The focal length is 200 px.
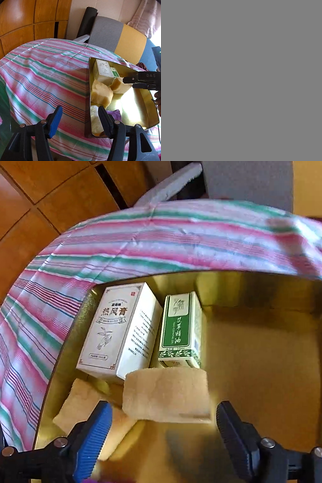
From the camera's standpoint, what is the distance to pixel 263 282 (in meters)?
0.15

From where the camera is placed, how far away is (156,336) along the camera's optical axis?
21.0cm

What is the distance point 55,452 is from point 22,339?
0.36 meters

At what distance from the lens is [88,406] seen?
0.528ft

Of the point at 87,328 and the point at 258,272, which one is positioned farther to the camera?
the point at 87,328

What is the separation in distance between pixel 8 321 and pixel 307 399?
637 millimetres

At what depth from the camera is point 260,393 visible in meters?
0.14

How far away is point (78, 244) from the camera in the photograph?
459 mm

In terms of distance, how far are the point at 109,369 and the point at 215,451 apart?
0.376ft

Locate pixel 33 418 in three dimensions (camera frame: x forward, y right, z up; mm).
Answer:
(219, -195, -137)

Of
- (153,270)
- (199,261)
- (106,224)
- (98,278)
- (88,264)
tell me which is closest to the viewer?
(199,261)

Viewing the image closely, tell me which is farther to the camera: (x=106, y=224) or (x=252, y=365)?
(x=106, y=224)

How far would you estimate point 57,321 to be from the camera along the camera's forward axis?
311mm

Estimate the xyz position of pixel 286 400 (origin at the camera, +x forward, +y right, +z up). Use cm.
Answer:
(13.2, 11.0, -6.4)

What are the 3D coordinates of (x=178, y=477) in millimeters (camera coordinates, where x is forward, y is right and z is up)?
(129, 15, -134)

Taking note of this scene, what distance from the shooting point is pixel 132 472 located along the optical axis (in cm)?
14.3

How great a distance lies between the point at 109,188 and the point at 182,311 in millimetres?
1037

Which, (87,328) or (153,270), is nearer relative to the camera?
(87,328)

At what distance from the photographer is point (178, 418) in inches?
4.42

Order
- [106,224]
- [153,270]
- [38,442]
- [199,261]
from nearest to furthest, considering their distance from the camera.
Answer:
[38,442], [199,261], [153,270], [106,224]

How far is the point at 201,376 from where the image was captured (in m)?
0.12

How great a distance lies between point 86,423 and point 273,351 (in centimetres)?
16.5

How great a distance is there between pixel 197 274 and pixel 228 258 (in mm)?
92
